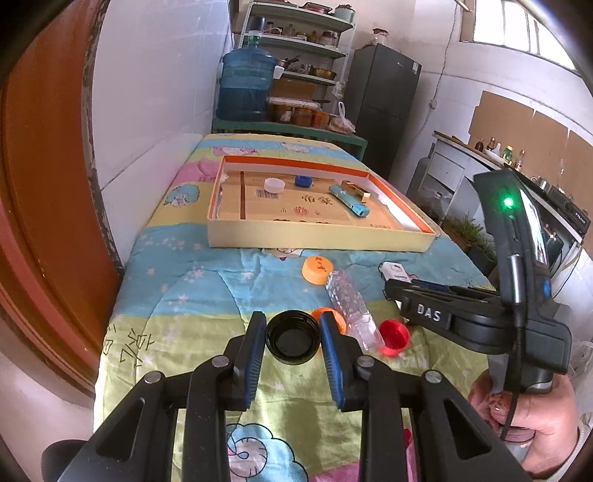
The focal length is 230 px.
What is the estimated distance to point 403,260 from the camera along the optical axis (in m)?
0.27

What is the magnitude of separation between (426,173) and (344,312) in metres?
1.63

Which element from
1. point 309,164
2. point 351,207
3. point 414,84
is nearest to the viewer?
point 351,207

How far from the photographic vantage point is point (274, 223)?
0.712 ft

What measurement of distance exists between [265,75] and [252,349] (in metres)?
1.16

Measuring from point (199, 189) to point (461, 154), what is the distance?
147.5cm

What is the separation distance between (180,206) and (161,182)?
73 mm

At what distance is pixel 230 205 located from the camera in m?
0.28

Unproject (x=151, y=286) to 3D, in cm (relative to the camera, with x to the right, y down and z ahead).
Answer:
(-12.5, 2.5, 17.0)

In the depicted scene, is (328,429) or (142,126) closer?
(328,429)

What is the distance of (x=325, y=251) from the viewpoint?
0.25m

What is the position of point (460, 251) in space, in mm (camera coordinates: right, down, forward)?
(305, -13, 336)

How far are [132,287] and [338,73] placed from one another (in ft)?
7.93

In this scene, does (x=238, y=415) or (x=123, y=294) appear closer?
(x=238, y=415)

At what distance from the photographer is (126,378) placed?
0.10 metres

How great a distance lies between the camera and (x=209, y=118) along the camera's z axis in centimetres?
74.1

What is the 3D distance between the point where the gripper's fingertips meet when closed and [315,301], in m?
0.07

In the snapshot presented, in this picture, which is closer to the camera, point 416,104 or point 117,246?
point 117,246

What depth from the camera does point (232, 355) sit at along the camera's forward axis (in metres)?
0.08

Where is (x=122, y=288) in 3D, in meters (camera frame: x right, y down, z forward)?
(-0.155, 0.027, 0.162)

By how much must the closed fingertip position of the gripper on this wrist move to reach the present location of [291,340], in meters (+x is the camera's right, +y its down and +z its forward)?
(-0.001, 0.010, -0.012)

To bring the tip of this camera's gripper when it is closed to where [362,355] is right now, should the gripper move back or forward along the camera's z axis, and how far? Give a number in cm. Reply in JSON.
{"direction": "back", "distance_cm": 4.6}

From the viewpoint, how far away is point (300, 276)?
0.22 metres

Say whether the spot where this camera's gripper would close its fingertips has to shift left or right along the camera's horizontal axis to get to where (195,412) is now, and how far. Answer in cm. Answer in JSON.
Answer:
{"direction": "left", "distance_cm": 2.9}

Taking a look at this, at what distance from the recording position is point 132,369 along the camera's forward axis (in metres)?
0.11

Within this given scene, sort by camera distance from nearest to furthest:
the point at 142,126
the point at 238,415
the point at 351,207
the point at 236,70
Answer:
the point at 238,415, the point at 142,126, the point at 351,207, the point at 236,70

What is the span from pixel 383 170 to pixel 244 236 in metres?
2.41
